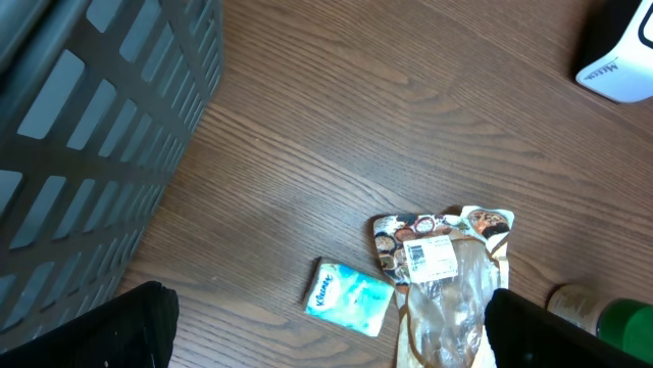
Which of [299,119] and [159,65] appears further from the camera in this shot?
[299,119]

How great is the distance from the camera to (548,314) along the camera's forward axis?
7.5 centimetres

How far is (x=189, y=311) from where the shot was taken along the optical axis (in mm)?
313

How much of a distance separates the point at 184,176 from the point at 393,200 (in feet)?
0.699

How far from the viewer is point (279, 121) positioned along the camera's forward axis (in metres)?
0.338

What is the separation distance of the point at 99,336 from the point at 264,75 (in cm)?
30.7

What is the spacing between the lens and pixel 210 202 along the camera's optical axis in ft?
1.057

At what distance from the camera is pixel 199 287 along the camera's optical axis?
0.316 m

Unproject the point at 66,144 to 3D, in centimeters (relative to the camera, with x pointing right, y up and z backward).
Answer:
(-9.5, 1.5, -11.9)

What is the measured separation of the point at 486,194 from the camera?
0.373 m

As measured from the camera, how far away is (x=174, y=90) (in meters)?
0.212

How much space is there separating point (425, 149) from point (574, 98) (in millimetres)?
210

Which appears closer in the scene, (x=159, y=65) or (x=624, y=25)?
(x=159, y=65)

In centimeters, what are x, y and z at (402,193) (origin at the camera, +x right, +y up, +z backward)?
(8.0, -0.9, -35.6)

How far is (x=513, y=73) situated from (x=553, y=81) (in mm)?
55

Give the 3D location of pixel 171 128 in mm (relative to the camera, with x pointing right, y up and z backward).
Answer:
(-114, 41, -240)

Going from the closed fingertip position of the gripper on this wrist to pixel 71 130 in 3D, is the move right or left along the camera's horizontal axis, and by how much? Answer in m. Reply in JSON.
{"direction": "left", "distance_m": 0.092}

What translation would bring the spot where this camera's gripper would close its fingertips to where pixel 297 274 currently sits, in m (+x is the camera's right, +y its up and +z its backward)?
(-0.030, -0.056, -0.237)

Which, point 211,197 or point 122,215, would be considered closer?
point 122,215

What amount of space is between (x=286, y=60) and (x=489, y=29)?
244mm

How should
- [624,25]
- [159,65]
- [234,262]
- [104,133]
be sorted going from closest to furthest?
[104,133], [159,65], [234,262], [624,25]

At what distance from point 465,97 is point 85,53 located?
36.3 cm

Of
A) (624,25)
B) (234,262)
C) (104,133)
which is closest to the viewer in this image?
(104,133)

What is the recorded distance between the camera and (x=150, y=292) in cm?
8.7

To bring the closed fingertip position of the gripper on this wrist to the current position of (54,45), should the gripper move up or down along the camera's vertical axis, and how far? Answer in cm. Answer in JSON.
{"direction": "up", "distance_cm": 7.3}

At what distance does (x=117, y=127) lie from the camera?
0.155 metres

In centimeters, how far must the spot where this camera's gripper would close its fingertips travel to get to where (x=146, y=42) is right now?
13.3
